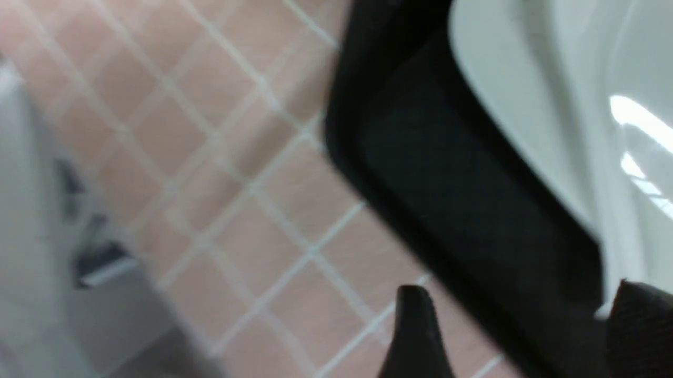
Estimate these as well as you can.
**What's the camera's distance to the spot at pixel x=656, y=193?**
Around 18.9 cm.

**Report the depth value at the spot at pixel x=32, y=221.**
Around 38.7 cm.

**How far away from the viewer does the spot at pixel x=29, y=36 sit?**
Around 31.2 cm.

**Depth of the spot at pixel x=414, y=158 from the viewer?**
Around 22.5 cm.

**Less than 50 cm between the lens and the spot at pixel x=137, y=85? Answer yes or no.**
Yes.

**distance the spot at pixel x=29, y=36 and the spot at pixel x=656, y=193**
Around 36.2 cm.

